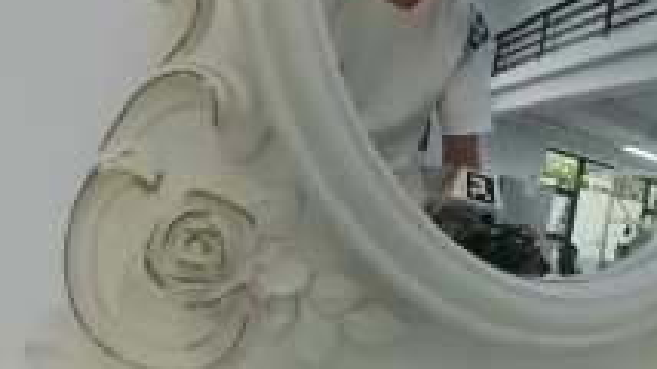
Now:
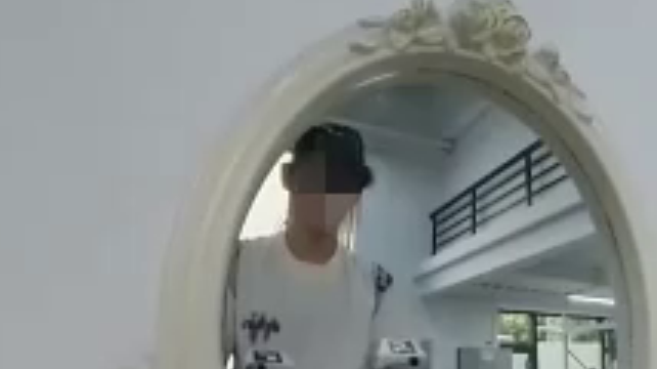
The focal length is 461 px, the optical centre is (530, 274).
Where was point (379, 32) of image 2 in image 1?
out of view
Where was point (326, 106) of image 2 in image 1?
out of view
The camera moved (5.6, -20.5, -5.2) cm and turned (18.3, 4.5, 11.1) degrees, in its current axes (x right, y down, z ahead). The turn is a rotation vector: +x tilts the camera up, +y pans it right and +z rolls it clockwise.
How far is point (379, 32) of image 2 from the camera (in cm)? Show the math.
Match in image 1: out of view, so can't triangulate
Estimated depth ~ 42.9 cm
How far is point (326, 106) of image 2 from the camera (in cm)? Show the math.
Match in image 1: out of view, so can't triangulate
Estimated depth ~ 41.1 cm
